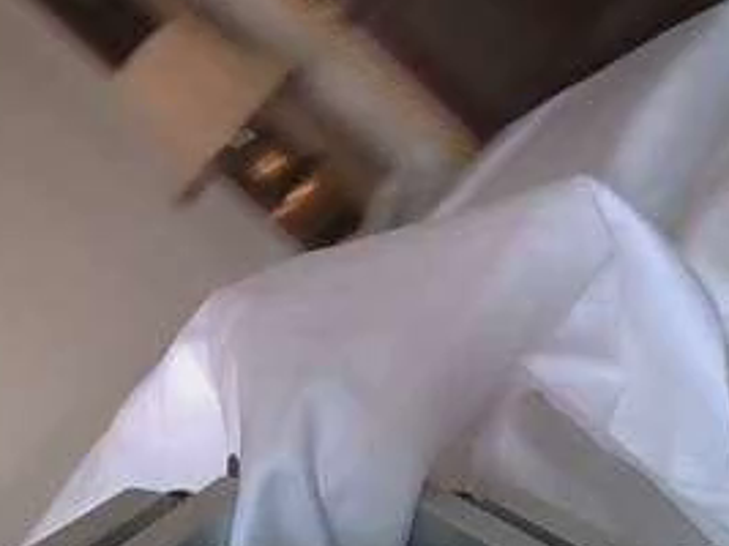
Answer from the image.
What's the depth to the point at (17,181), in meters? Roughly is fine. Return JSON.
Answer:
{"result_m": 3.97}
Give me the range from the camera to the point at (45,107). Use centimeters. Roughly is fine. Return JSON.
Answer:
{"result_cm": 406}
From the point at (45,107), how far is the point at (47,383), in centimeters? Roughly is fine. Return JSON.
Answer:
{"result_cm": 108}
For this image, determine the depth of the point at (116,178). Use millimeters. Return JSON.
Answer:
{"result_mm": 4089}
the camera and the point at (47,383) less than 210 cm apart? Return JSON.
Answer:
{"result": false}
